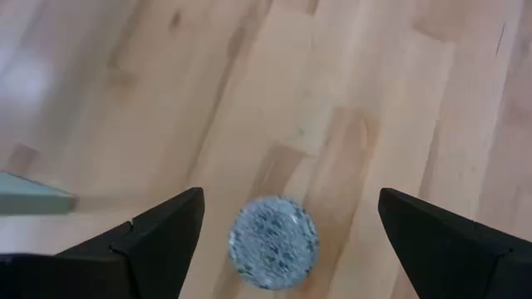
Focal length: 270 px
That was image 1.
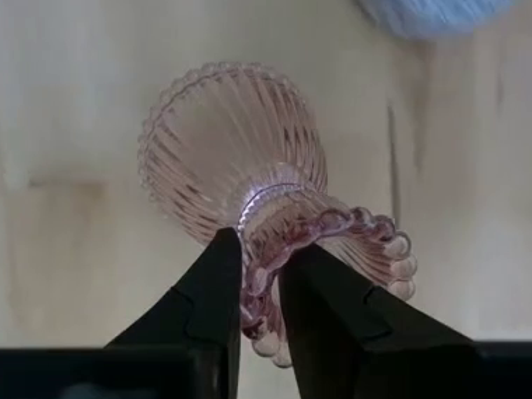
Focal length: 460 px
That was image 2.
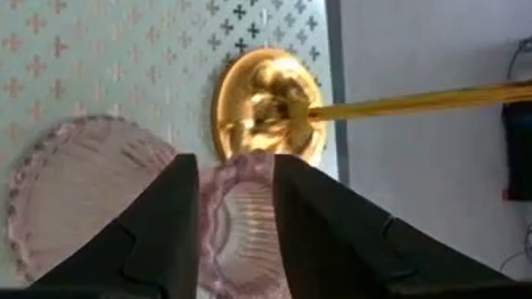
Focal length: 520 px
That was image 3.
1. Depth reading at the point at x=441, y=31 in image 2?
18.5 centimetres
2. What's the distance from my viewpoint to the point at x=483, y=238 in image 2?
23.6 centimetres
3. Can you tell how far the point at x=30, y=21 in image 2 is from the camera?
18.3 centimetres
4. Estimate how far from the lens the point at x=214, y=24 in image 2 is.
19.7 centimetres
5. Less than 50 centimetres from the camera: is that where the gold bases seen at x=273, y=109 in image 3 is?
yes
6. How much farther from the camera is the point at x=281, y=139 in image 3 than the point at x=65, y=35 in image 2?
5.2 centimetres
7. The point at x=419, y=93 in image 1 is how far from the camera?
23.8 centimetres
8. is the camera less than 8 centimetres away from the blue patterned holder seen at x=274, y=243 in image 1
no
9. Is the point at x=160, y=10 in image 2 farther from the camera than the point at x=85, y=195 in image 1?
no
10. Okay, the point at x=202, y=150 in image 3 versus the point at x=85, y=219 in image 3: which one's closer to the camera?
the point at x=85, y=219 in image 3
